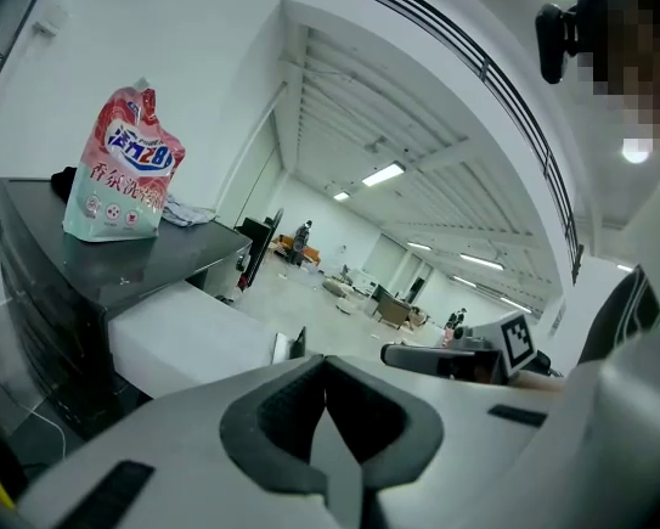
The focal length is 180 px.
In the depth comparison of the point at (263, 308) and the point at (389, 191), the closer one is the point at (263, 308).
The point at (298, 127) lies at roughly 2.77 m from the camera.
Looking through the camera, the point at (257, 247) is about 2.28 m away.
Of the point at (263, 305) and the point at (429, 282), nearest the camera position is the point at (263, 305).
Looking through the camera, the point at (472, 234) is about 3.09 m away.
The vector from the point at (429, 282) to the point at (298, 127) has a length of 5.32 m.
